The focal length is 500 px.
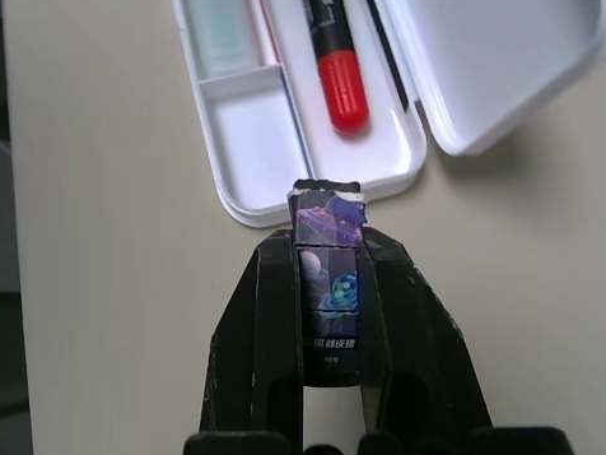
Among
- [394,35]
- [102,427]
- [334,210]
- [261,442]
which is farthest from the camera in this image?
[394,35]

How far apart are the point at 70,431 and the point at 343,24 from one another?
19.6cm

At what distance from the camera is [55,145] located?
212mm

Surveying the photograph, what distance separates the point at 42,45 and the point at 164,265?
119 mm

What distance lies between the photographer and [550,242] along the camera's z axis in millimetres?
211

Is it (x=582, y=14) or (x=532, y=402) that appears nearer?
(x=582, y=14)

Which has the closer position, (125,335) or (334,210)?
(334,210)

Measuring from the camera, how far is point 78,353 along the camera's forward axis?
19.3cm

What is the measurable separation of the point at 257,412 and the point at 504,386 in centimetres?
15.3

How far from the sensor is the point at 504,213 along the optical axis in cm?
21.4

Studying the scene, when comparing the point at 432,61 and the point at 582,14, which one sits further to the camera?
the point at 432,61

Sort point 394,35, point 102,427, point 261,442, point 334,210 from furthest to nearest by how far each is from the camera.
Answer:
point 394,35 > point 102,427 > point 334,210 > point 261,442

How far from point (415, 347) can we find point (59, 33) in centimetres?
22.0

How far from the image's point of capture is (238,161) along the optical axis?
212mm

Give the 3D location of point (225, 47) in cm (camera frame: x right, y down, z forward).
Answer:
(-3.4, -8.0, 22.0)

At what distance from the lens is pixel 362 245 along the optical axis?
112 millimetres

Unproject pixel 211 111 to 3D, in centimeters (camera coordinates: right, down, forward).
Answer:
(-4.0, -5.1, 21.7)

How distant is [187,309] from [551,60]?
5.99 inches

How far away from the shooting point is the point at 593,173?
0.219 m

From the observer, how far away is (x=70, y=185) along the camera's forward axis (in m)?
0.208

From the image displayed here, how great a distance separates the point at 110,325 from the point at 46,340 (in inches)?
1.01

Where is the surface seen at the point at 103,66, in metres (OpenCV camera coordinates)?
(-0.090, -0.072, 0.221)

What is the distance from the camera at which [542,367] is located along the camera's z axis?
0.653ft
